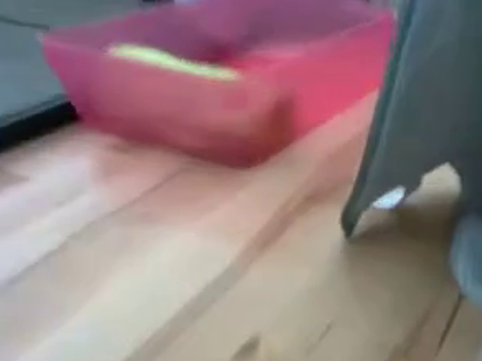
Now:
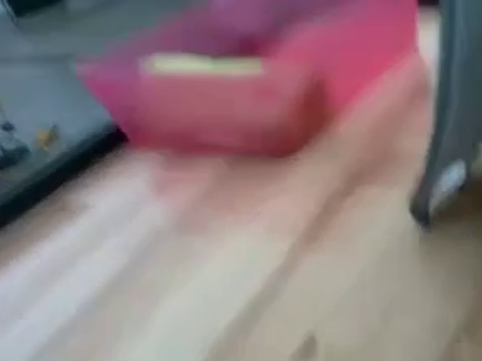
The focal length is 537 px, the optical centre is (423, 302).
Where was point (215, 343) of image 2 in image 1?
[151, 334]
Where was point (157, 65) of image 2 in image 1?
[122, 49]
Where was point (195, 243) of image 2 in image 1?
[140, 233]
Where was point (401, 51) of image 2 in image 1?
[368, 88]
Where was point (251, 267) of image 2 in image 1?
[197, 266]
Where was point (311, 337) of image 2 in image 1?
[254, 339]
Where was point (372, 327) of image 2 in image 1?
[313, 339]
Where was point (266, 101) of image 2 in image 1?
[235, 109]
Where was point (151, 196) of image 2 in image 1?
[95, 180]
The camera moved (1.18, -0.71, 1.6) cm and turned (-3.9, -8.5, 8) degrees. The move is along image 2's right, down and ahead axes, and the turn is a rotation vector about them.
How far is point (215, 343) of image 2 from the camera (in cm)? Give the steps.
Same point in image 1: (151, 334)
Lens distortion: small
Without the rotation = (151, 334) rotated by (3.9, 8.5, -8) degrees = (249, 326)
Parallax in x = 249 - 215 = 34 px
Pixels from centre = 249 - 423 = -174 px
Depth = (focal length * move right - pixels from centre * move ahead) / parallax = (537 * 1.18 - (-174) * 1.6) / 34 = (633.66 - (-278.4)) / 34 = 912.06 / 34 = 26.8 cm
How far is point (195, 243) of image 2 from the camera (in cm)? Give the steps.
Same point in image 1: (140, 233)
Lens distortion: small
Without the rotation = (140, 233) rotated by (3.9, 8.5, -8) degrees = (224, 234)
Parallax in x = 224 - 195 = 29 px
Pixels from centre = 224 - 423 = -199 px
Depth = (focal length * move right - pixels from centre * move ahead) / parallax = (537 * 1.18 - (-199) * 1.6) / 29 = (633.66 - (-318.4)) / 29 = 952.06 / 29 = 32.8 cm
